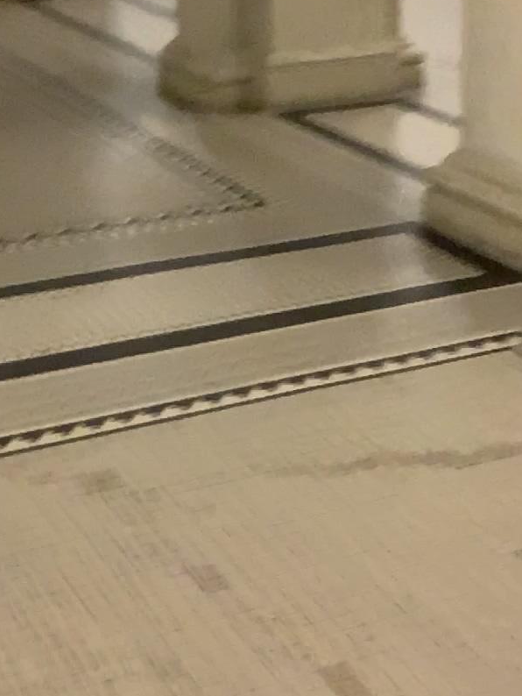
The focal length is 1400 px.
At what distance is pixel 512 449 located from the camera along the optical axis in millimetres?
3298

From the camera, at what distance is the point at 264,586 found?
9.09 feet

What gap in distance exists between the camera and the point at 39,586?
277cm

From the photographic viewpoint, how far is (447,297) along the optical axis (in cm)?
420

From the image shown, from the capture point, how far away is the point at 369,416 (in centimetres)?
347

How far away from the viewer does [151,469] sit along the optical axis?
3227 millimetres

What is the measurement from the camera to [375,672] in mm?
2515

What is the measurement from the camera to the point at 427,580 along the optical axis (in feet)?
9.13
